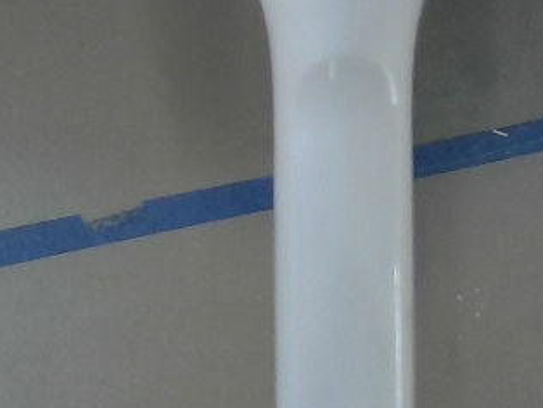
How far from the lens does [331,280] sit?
0.424 feet

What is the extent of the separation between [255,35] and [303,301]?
9.9 centimetres

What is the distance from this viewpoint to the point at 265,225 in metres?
0.227

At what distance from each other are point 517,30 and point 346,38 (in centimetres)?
11.6

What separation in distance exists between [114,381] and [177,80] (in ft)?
0.291

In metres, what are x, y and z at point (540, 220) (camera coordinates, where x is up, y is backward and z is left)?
(-0.005, -0.248, -0.083)

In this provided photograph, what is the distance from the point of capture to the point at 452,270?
0.246 meters

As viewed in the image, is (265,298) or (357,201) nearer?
(357,201)

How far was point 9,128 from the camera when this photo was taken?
0.203 metres

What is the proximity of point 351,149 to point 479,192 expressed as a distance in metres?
0.122

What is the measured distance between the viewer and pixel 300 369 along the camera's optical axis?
0.431 feet

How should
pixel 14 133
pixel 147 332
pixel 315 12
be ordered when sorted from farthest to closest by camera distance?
pixel 147 332, pixel 14 133, pixel 315 12

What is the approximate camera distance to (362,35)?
127 mm

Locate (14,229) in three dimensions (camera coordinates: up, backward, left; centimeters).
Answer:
(-0.7, -21.1, 6.7)

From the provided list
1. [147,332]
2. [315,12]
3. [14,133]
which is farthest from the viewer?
[147,332]

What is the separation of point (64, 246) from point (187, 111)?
1.93 inches

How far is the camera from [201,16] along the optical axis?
0.673 ft

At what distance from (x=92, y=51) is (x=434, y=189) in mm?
104

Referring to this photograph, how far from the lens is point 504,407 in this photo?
0.877ft

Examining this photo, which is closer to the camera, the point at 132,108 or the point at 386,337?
the point at 386,337

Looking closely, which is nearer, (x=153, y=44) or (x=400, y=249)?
(x=400, y=249)

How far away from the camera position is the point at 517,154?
0.238 meters

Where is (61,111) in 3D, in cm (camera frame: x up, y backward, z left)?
(2.3, -20.4, 5.3)
